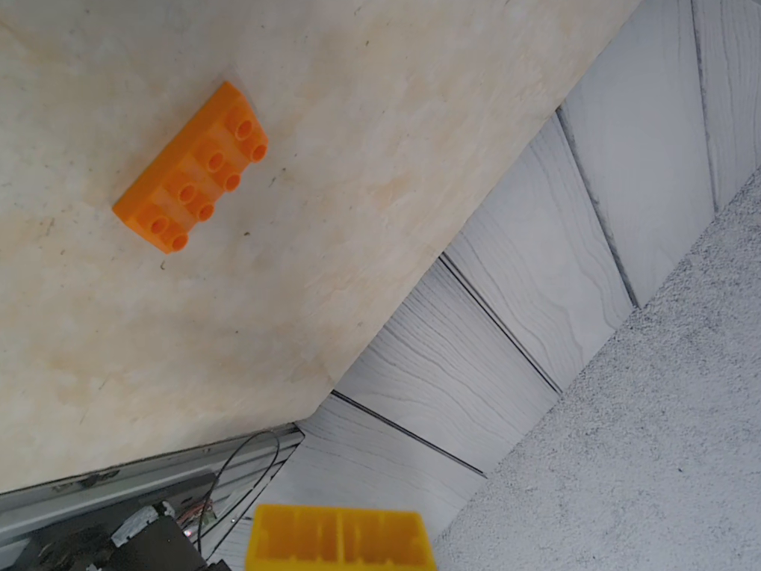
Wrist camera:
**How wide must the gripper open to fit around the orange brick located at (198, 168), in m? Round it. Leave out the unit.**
0.03

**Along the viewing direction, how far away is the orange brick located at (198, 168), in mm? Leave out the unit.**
195

